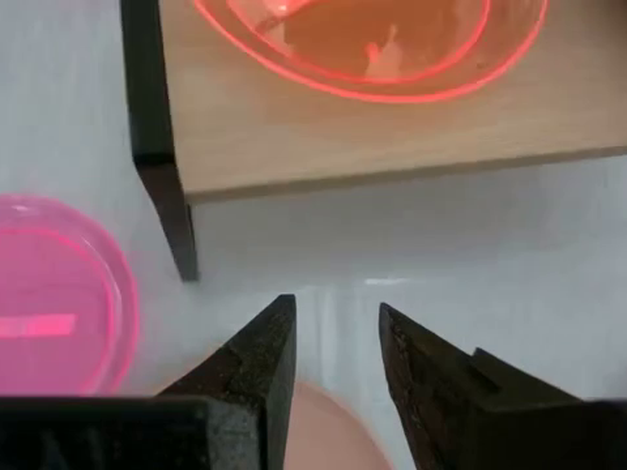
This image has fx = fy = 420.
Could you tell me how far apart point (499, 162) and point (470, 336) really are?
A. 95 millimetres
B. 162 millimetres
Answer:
B
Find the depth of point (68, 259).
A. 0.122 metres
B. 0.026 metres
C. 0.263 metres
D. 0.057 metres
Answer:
C
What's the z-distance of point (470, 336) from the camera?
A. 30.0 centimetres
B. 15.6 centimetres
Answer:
A
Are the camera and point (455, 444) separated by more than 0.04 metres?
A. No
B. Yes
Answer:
B
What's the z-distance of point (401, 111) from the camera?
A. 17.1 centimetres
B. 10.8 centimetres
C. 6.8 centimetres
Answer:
A
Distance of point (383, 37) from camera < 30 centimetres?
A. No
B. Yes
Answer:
B
